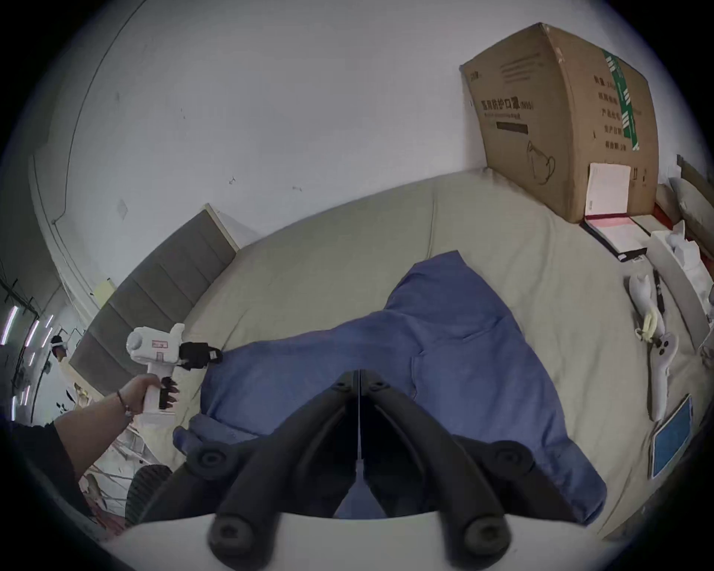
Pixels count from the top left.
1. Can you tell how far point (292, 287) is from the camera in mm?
about 558 mm
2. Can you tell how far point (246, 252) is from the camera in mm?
about 1095 mm
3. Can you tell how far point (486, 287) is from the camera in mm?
about 298 mm
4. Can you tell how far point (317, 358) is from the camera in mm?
about 330 mm
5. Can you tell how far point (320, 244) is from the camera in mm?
about 709 mm
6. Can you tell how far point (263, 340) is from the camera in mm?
about 435 mm
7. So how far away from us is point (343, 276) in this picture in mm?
about 504 mm
